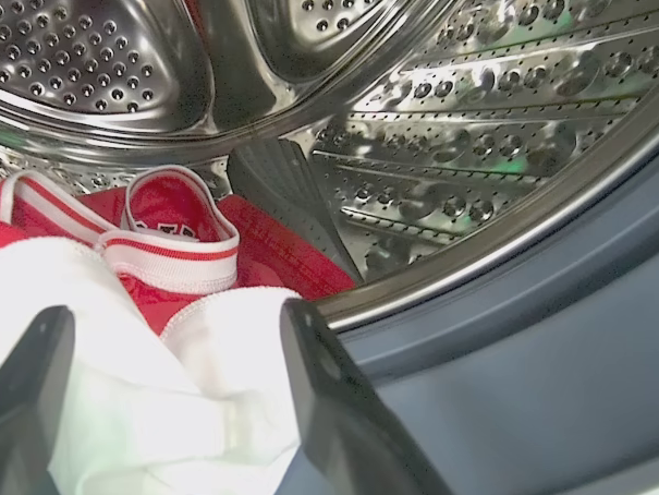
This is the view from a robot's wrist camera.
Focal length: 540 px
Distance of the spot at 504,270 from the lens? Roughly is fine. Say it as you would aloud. twenty-two centimetres
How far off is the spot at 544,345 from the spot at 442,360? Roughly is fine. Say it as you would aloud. three centimetres
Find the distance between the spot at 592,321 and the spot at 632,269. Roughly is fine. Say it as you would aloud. two centimetres
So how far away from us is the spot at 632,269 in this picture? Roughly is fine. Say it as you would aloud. nineteen centimetres
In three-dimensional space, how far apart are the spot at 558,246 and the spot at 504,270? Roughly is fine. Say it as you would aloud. two centimetres
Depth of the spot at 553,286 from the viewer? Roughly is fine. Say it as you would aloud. twenty centimetres
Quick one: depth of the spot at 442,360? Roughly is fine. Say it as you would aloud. twenty-one centimetres
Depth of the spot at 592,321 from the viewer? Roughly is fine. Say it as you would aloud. nineteen centimetres
